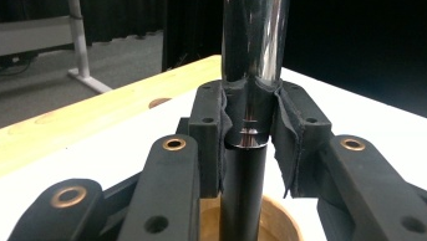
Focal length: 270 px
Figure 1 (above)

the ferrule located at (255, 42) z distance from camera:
8 centimeters
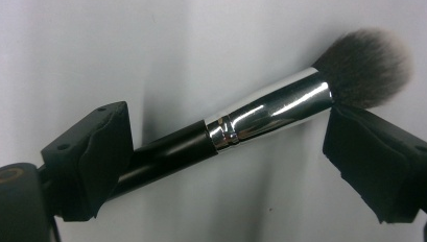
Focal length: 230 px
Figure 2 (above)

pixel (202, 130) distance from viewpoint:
10 centimeters
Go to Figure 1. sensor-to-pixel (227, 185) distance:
10 centimeters
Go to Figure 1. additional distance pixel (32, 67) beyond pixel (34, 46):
35 centimeters
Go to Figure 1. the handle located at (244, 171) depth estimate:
10 centimeters
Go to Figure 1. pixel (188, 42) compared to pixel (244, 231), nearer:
pixel (244, 231)
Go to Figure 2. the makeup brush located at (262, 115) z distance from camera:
9 centimeters
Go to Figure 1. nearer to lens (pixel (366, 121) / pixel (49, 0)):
pixel (366, 121)
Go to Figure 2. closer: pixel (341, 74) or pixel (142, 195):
pixel (341, 74)
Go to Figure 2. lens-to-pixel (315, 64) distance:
10 centimeters
